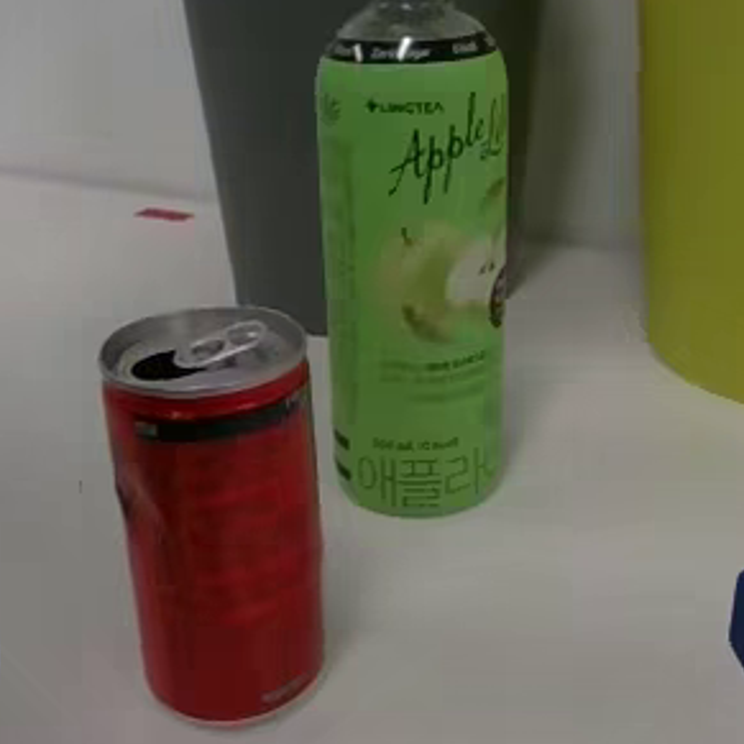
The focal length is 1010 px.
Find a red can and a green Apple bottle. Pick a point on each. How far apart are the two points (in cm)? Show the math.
Red can: at (216, 515), depth ~ 24.3 cm
Green Apple bottle: at (412, 244), depth ~ 32.0 cm
Offset across the image ~ 8.8 cm
Depth offset = 32.0 - 24.3 = 7.7 cm
Straight-line distance = sqrt(offset across the image**2 + depth offset**2) = sqrt(8.8**2 + 7.7**2) = 11.7 cm
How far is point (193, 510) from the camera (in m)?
0.242
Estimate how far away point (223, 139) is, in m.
0.498
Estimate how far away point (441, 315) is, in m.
0.331
